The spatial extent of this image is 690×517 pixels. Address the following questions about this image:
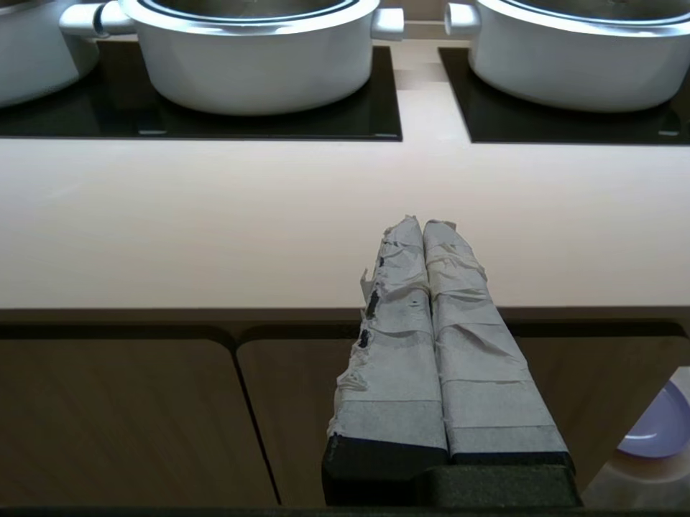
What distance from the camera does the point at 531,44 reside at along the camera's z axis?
58.7cm

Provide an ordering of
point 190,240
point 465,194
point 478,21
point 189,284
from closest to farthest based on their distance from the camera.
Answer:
1. point 189,284
2. point 190,240
3. point 465,194
4. point 478,21

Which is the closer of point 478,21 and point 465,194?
point 465,194

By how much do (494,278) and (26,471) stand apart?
54.9 cm

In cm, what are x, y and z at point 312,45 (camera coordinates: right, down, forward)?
(-3.7, -25.0, 56.0)

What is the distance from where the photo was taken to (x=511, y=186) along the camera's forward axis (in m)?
0.493

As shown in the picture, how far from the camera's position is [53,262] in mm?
425

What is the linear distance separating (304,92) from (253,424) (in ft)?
1.291

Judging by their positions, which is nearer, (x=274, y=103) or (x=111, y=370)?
(x=111, y=370)

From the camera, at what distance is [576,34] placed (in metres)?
0.544

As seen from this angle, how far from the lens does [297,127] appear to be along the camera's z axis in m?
0.602

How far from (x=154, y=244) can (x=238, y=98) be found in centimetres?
23.9

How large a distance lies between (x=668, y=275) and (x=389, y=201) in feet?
0.858

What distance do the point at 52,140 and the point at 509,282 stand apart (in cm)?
55.2

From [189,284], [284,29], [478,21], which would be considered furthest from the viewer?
[478,21]

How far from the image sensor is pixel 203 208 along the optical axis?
1.563 ft

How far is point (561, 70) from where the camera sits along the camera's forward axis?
58.5cm

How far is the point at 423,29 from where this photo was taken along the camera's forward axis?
2.843 ft

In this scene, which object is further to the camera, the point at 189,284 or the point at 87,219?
the point at 87,219

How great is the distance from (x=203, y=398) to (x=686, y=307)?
16.82 inches

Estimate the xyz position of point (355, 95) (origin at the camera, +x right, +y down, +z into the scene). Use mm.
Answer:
(16, -232, 674)

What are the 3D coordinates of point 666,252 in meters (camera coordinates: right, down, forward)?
(0.294, -0.006, 0.406)

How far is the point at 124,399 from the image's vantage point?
454 mm
